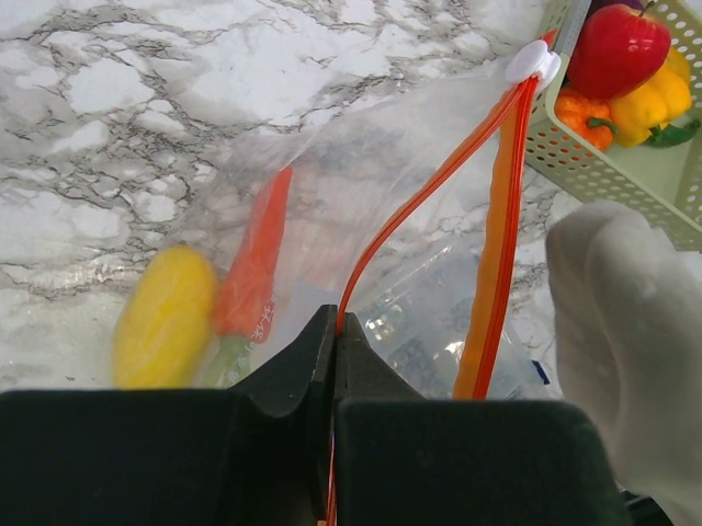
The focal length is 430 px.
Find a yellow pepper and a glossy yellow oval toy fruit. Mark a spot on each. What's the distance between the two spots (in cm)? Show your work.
Yellow pepper: at (644, 114), depth ≈ 41.9 cm
Glossy yellow oval toy fruit: at (161, 331), depth ≈ 28.2 cm
Gap in the image plane ≈ 45.7 cm
Depth gap = 41.9 − 28.2 = 13.7 cm
Total distance = √(gap in the image plane² + depth gap²) = √(45.7² + 13.7²) = 47.7 cm
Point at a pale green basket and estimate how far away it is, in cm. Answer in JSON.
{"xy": [666, 178], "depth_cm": 53.6}
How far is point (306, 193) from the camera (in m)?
0.375
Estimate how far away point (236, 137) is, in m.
0.356
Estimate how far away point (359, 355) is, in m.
0.099
